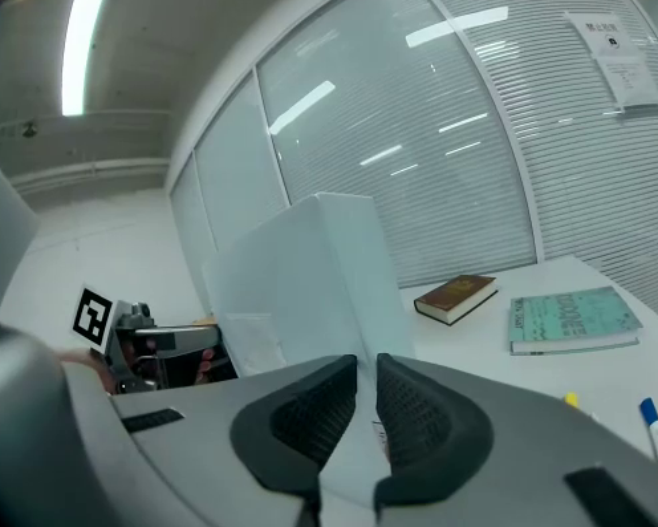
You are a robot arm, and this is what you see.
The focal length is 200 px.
Which is the more distant of pixel (311, 336) and pixel (518, 356)? -> Pixel (518, 356).
Calculate the distance from pixel (406, 307) to the box near (315, 271). Answer in m. -> ~0.658 m.
distance camera the box near (315, 271)
Answer in m. -> ~0.116 m.
